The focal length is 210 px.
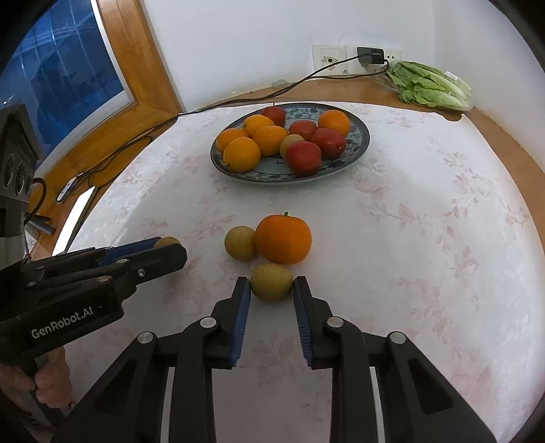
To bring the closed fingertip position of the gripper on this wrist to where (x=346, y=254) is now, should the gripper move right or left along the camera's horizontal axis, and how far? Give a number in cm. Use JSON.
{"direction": "right", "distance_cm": 4.8}

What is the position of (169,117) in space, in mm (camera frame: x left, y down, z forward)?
(247, -266, 404)

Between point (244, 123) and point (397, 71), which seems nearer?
point (244, 123)

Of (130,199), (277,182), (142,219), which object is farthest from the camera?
(130,199)

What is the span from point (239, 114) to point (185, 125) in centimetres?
11.7

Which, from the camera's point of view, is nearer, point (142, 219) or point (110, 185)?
point (142, 219)

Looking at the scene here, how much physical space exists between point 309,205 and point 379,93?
348 mm

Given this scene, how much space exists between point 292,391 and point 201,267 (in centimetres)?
10.7

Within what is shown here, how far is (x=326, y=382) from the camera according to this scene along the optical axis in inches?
3.56

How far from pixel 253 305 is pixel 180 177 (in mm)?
182

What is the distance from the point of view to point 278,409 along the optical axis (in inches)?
3.35

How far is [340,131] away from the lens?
187 millimetres

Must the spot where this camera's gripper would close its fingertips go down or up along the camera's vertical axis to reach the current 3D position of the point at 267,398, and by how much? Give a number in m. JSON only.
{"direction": "down", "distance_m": 0.059}

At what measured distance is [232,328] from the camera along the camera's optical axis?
7.5 cm

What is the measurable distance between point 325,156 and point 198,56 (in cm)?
40.4

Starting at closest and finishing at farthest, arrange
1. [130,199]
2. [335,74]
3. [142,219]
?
[142,219]
[130,199]
[335,74]

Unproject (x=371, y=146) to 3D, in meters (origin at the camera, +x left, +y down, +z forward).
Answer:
(-0.110, -0.093, 0.203)

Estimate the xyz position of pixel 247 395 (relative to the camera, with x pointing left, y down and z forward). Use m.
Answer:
(0.015, 0.095, 0.093)

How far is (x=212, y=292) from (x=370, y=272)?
107mm

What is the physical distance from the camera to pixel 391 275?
120mm

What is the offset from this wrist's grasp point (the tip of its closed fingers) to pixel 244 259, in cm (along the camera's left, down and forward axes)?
(2.1, -1.7, 1.0)

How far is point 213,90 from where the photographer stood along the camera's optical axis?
15.67 inches

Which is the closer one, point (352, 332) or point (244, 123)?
point (352, 332)

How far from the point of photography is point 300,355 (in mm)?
103

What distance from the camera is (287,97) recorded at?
0.347 meters

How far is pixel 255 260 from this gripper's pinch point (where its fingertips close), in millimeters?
25

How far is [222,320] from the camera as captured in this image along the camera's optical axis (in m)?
0.080
